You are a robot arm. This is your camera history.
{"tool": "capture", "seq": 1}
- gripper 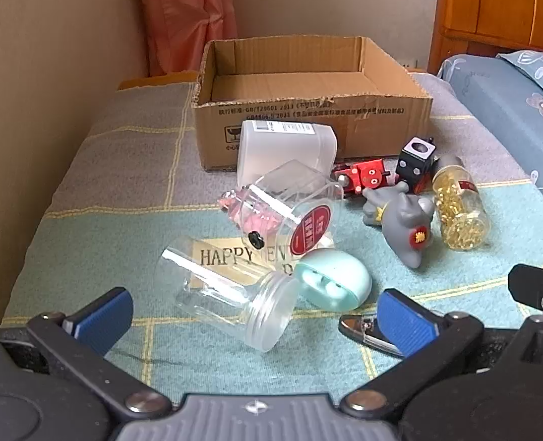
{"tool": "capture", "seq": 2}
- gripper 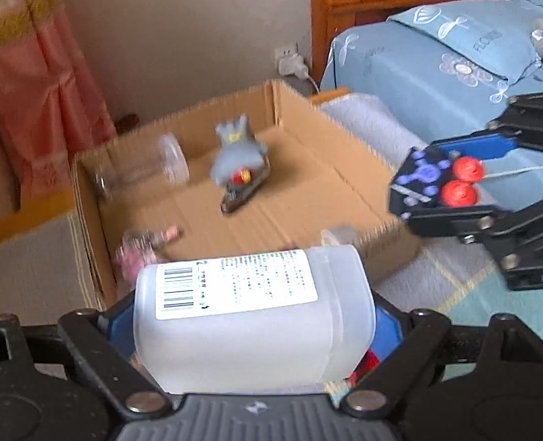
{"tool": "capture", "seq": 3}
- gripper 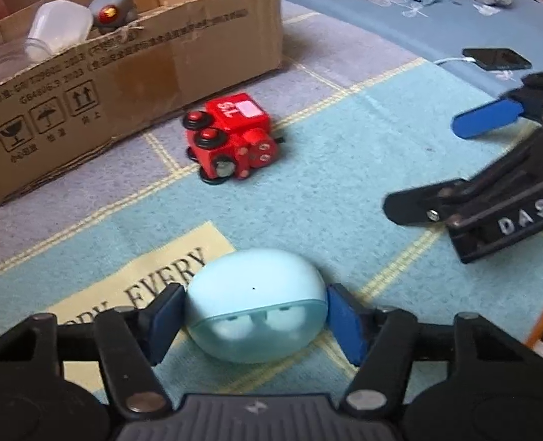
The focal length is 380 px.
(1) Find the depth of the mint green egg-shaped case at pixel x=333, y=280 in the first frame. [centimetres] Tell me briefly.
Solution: Its depth is about 26.4 centimetres.
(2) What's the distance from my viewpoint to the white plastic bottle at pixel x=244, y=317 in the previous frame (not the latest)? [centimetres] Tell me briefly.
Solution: It's 11.2 centimetres away.
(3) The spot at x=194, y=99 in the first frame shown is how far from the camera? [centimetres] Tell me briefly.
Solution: 34.7 centimetres from the camera.
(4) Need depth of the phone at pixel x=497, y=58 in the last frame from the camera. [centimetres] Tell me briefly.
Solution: Close to 58.2 centimetres.
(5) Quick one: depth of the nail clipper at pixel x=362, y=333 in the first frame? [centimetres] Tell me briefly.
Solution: I'd estimate 24.8 centimetres.
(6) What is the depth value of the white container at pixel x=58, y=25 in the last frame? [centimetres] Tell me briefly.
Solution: Estimated at 24.8 centimetres.
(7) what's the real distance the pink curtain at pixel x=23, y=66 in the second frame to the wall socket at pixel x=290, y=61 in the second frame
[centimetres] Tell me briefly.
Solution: roughly 85.5 centimetres
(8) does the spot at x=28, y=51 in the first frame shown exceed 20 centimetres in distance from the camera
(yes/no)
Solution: Yes.
